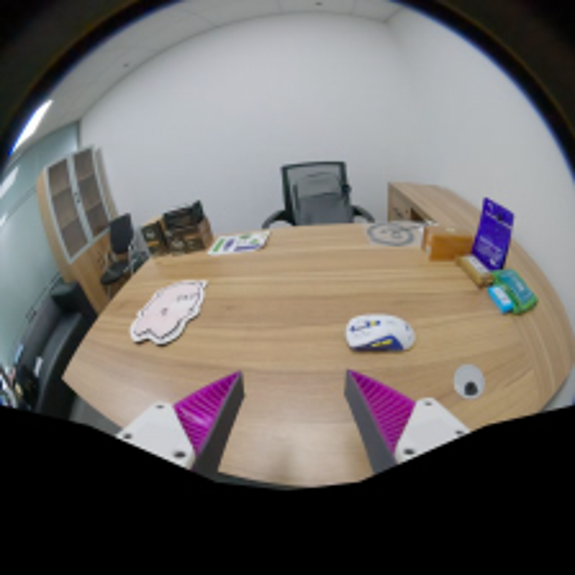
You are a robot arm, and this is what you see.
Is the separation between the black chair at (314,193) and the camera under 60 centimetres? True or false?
false
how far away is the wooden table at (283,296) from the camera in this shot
roughly 48 centimetres
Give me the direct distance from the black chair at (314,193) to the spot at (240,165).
roughly 80 centimetres
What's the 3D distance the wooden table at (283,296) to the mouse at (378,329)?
roughly 22 centimetres
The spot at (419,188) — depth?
roughly 115 centimetres
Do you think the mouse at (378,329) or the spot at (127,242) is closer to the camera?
the mouse at (378,329)
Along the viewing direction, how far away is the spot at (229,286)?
roughly 55 centimetres
